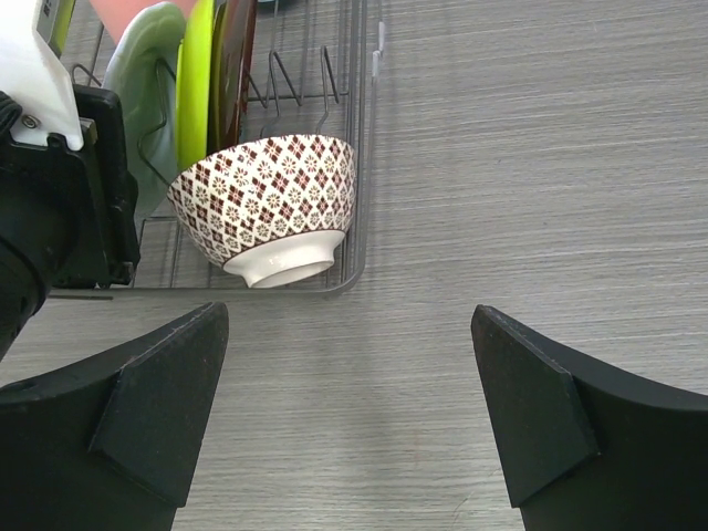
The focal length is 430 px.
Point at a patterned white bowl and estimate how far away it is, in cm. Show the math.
Pixel: (267, 205)
Edge pixels: (189, 234), (354, 189)
Apparent size = sqrt((354 - 189)^2 + (234 - 189)^2) = 171 px
True size ≈ 9.7 cm
Depth = focal length * true size / apparent size = 430 * 9.7 / 171 = 24.4 cm
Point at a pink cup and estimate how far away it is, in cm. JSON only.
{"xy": [122, 16], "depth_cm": 31.2}
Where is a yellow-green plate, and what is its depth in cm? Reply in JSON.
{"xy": [195, 50], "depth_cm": 24.0}
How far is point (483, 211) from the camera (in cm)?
33.9
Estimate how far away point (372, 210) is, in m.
0.347
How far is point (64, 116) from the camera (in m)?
0.165
